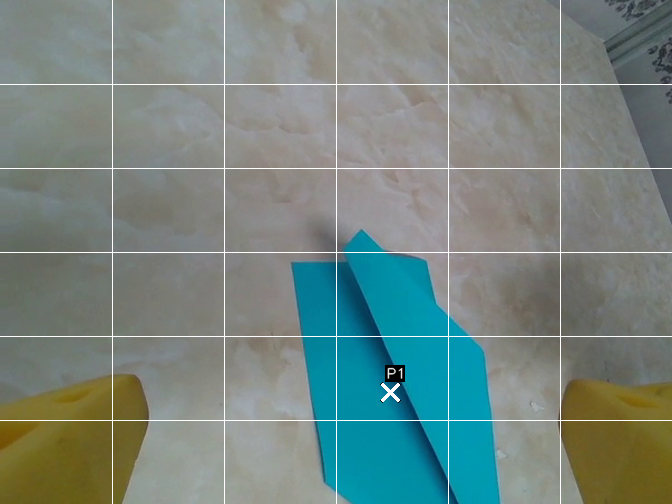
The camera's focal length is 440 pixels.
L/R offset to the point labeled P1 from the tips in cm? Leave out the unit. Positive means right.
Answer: 2.0
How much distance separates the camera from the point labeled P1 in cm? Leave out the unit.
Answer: 23.0
